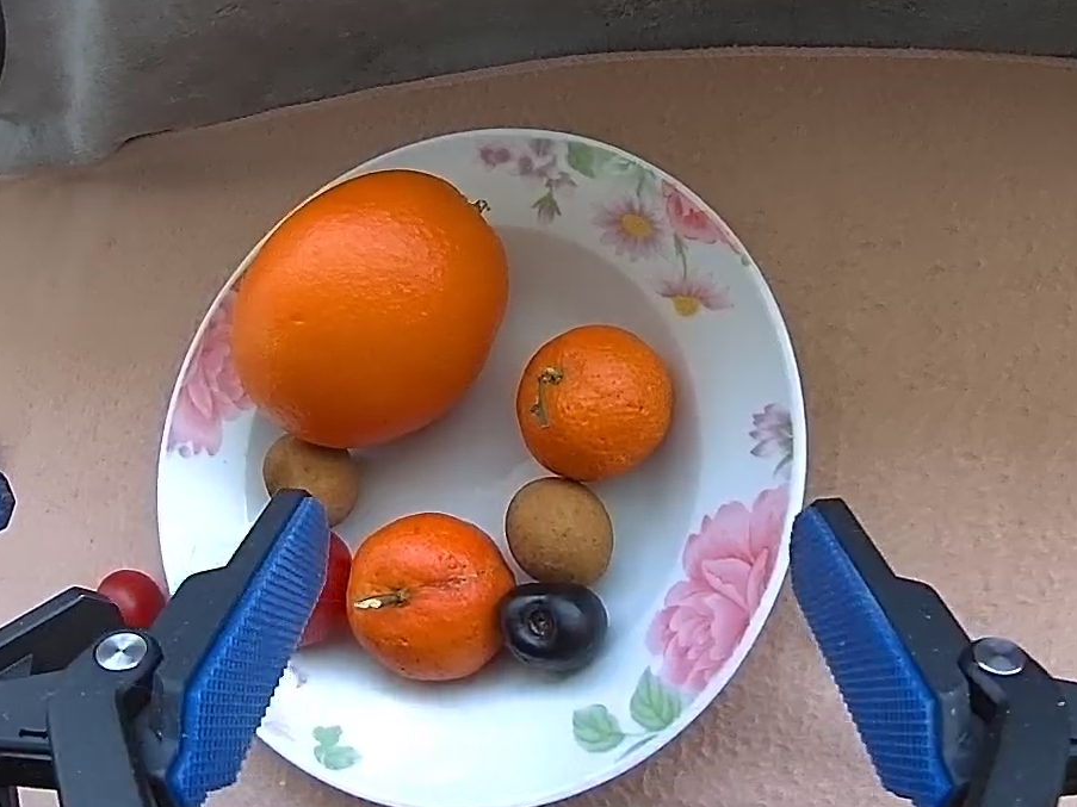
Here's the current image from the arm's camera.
[request] What is the larger object in real life, the rough orange located at (598,395) or the dark fruit located at (551,621)?
[reply] The rough orange
[request] If you start at the floral plate located at (605,240) and move toward the rough orange located at (598,395) in the picture, do you go down or up?
[reply] Down
[request] Which vertical direction in the frame gets the dark fruit located at (551,621) over to the floral plate located at (605,240)?
[reply] Up
